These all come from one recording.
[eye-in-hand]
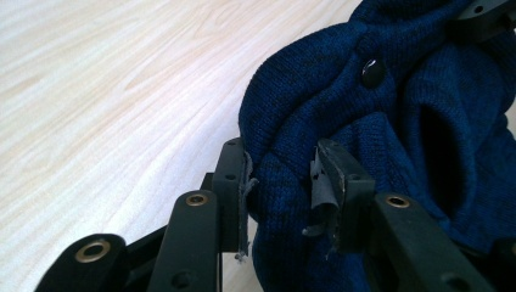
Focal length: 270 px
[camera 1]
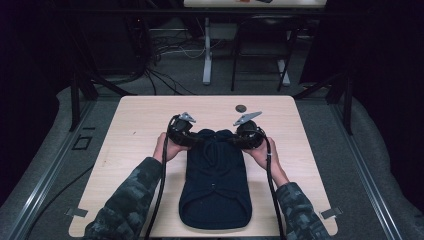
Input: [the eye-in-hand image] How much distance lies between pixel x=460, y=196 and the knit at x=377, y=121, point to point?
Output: Somewhere around 0.052 m.
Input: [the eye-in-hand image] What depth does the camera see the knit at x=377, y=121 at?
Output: Roughly 0.097 m.
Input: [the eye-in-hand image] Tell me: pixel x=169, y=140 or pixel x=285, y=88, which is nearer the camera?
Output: Pixel x=285, y=88 is closest.
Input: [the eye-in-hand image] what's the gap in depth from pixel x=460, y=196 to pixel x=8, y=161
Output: Pixel x=8, y=161 is farther by 0.066 m.
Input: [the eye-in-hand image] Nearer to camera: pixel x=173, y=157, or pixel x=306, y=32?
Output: That's pixel x=173, y=157.
